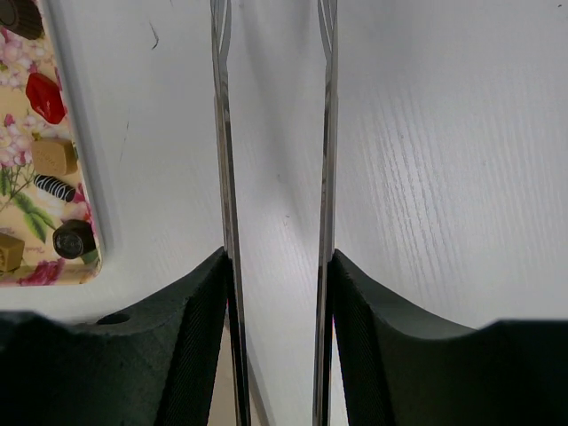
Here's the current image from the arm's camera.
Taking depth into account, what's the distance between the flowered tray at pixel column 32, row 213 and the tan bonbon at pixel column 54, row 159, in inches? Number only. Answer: 2.2
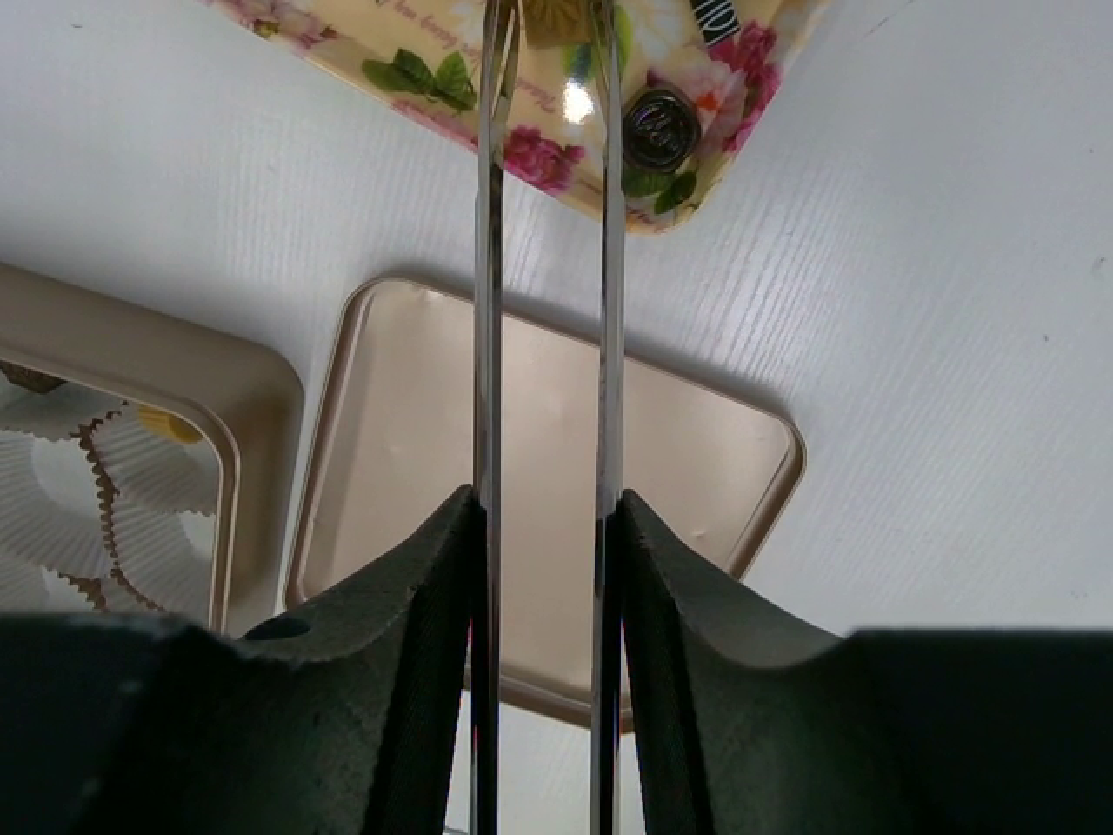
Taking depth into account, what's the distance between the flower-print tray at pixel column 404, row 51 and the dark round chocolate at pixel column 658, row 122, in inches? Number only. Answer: 3.4
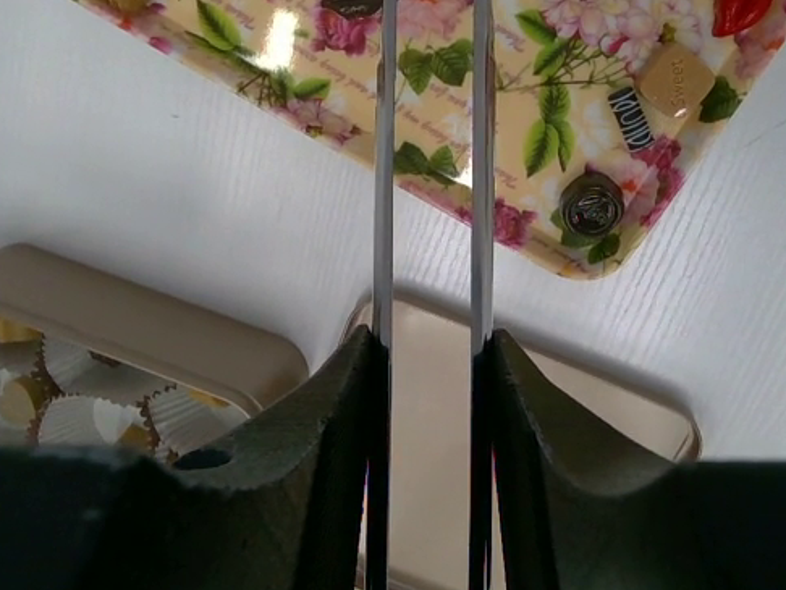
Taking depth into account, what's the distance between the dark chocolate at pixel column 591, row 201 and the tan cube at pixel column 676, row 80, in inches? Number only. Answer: 2.3
